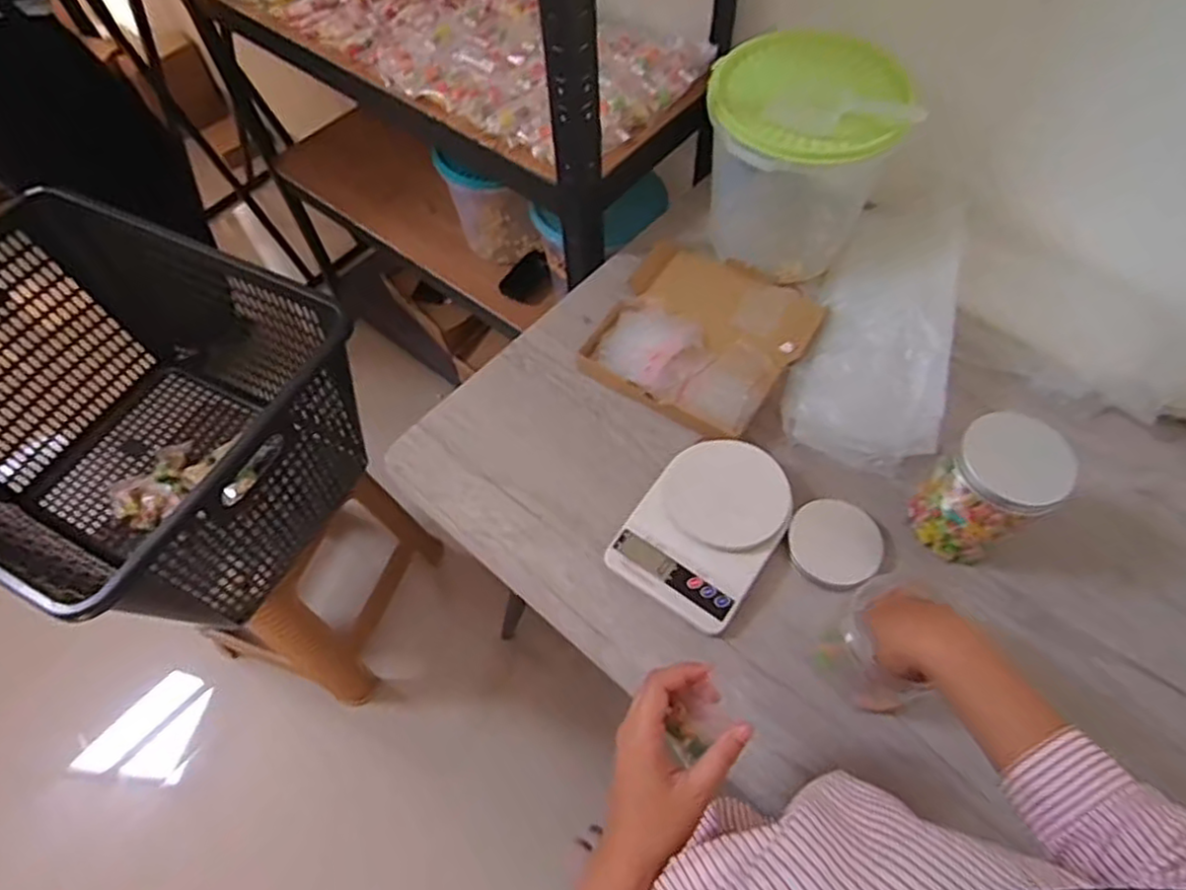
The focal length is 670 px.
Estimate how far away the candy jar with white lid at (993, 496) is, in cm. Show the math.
Edge pixels: (929, 550), (1052, 427)
Physical size ≈ 15.3 cm
Apparent size = √((1052 - 929)² + (550 - 427)²) = 174 px
Distance from the camera = focal length · physical size / apparent size = 670 · 15.3 / 174 = 58.9 cm
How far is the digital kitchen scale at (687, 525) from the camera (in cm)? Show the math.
Edge pixels: (761, 448), (657, 601)
Physical size ≈ 17.7 cm
Apparent size = √((761 - 657)² + (601 - 448)²) = 185 px
Distance from the camera = focal length · physical size / apparent size = 670 · 17.7 / 185 = 64.1 cm
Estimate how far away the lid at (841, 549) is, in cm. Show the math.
Edge pixels: (787, 544), (885, 544)
Physical size ≈ 9.3 cm
Apparent size = 885 - 787 = 98 px
Distance from the camera = focal length · physical size / apparent size = 670 · 9.3 / 98 = 63.6 cm
